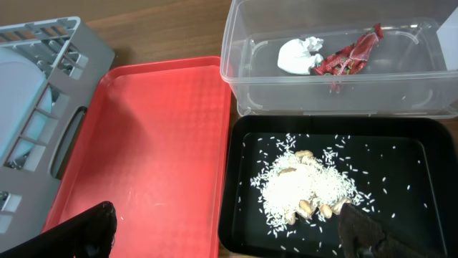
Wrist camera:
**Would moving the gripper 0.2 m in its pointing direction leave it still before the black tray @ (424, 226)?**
no

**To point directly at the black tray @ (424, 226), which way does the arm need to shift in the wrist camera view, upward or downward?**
Shift down, then it points at the black tray @ (424, 226).

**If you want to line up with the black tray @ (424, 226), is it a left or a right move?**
I'd say right.

